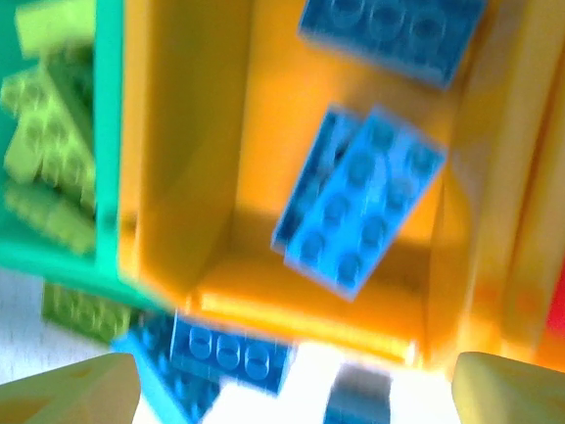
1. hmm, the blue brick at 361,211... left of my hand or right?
right
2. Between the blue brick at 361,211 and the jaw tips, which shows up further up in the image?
the blue brick at 361,211
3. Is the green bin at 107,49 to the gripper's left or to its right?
left
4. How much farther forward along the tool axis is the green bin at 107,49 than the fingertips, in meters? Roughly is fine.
0.06 m
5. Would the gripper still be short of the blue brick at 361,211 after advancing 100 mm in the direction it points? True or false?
false
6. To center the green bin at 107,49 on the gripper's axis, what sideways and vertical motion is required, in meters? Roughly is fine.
left: 0.06 m and up: 0.07 m
